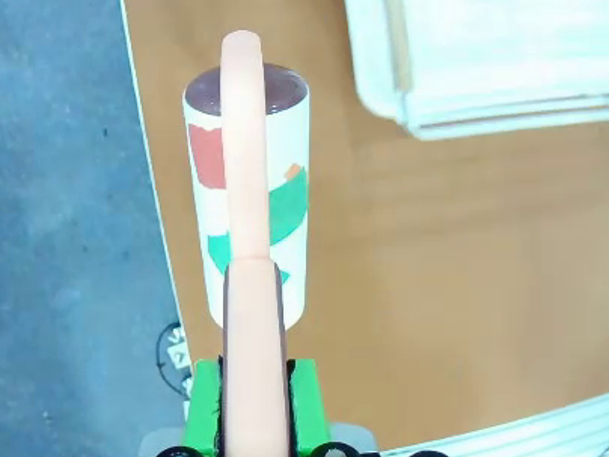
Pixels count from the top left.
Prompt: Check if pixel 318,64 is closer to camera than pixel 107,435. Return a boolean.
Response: true

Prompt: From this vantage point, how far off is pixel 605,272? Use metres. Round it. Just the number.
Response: 0.6

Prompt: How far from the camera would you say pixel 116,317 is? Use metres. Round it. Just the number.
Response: 1.4

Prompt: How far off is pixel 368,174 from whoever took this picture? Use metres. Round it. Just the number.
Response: 0.5

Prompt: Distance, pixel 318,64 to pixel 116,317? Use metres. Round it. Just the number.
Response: 1.1

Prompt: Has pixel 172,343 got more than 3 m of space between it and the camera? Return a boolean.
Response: false

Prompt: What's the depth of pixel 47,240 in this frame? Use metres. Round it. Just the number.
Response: 1.3

